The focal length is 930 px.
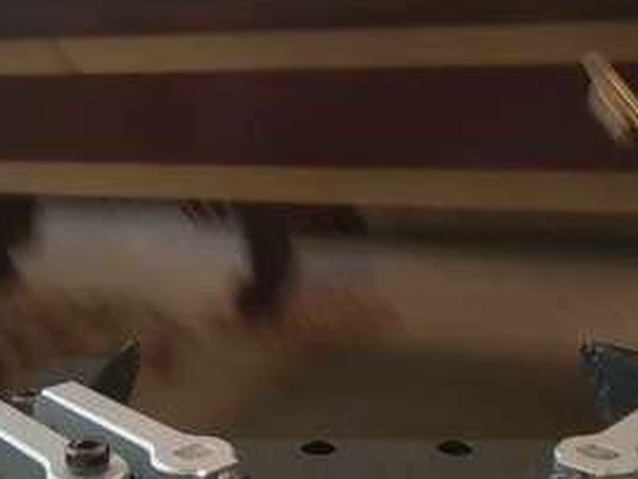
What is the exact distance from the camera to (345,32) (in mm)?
579

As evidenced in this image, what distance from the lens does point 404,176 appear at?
1.943ft

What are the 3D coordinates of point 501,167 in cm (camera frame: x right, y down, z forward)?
(11.2, -4.5, 56.9)

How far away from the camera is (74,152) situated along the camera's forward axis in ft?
2.215

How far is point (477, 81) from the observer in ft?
1.831

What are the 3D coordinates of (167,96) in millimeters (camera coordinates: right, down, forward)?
(-105, -100, 635)

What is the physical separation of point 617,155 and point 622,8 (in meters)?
0.086

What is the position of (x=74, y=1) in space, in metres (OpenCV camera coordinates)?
(-0.172, -0.168, 0.639)

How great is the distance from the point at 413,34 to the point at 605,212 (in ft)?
0.519

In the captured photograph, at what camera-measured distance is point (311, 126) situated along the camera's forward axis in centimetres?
60.4

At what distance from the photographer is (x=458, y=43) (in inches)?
21.86

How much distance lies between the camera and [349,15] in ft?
1.884

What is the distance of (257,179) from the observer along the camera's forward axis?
628mm

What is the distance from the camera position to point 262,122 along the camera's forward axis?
0.615m
